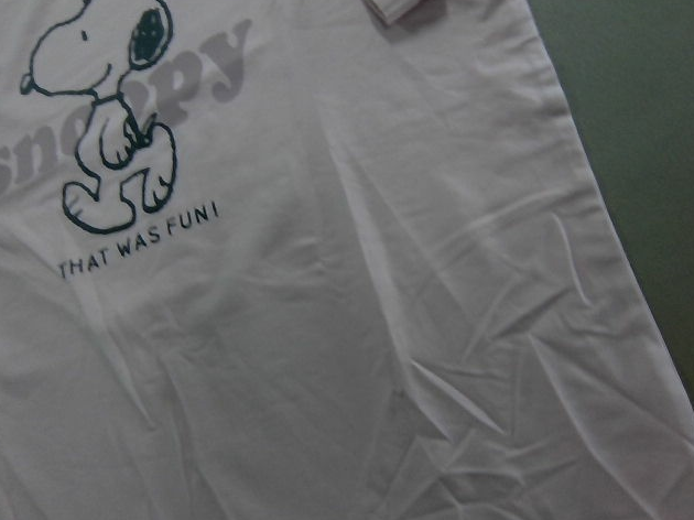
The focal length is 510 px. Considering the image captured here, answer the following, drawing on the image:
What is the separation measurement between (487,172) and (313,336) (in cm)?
11.9

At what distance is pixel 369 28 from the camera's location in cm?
27.5

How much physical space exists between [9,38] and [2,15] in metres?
0.021

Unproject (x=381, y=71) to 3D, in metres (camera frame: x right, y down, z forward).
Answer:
(0.018, -0.100, 0.270)

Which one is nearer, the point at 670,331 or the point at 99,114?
the point at 670,331

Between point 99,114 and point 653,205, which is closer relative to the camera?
point 653,205

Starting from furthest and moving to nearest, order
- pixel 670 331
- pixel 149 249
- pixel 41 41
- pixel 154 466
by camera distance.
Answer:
pixel 41 41 > pixel 149 249 > pixel 154 466 > pixel 670 331

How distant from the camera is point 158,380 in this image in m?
0.282

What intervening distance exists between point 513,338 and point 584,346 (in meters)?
0.030

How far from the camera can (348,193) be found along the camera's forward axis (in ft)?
0.872

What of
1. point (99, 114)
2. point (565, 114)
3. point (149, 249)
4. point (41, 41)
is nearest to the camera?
point (565, 114)

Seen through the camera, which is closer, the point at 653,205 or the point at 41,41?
the point at 653,205

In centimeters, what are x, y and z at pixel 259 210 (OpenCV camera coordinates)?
(-4.8, -2.7, 28.0)

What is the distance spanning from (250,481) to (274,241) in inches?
4.88

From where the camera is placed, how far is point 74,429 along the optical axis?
0.960ft

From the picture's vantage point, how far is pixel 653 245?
0.223 m

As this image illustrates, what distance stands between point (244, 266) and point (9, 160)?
194 millimetres

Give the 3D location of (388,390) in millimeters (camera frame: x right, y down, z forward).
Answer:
(20, 63, 246)

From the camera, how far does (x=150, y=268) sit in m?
0.295

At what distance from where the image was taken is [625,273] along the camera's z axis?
22.4 cm

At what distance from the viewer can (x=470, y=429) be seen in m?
0.232

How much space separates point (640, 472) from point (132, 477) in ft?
0.816

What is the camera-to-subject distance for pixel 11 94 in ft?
1.146
